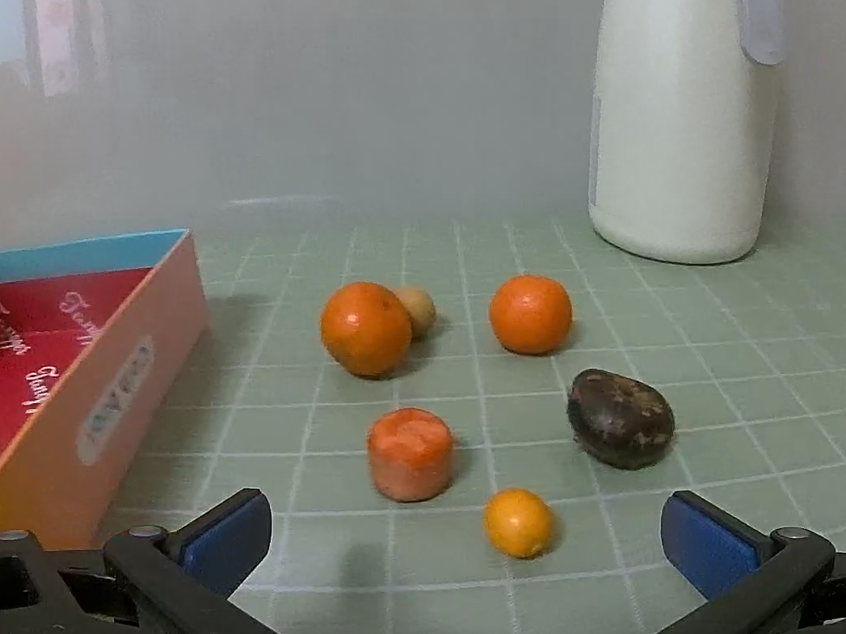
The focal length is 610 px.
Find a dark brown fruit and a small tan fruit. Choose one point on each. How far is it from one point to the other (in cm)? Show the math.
Dark brown fruit: at (620, 429), depth ~ 20.3 cm
Small tan fruit: at (418, 310), depth ~ 29.2 cm
Offset in the image plane ~ 9.0 cm
Depth offset = 29.2 - 20.3 = 8.9 cm
Total distance = sqrt(offset in the image plane**2 + depth offset**2) = sqrt(9.0**2 + 8.9**2) = 12.7 cm
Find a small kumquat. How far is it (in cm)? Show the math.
Pixel: (519, 522)
Opposite edges: (483, 524), (557, 524)
Apparent span = 557 - 483 = 74 px
Actual span ~ 2.3 cm
Distance from the camera = focal length * actual span / apparent span = 610 * 2.3 / 74 = 19.0 cm
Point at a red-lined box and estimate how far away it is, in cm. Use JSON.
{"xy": [133, 358], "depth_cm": 22.2}
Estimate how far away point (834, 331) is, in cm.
30.3
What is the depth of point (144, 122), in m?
0.434
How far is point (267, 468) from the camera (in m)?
0.220
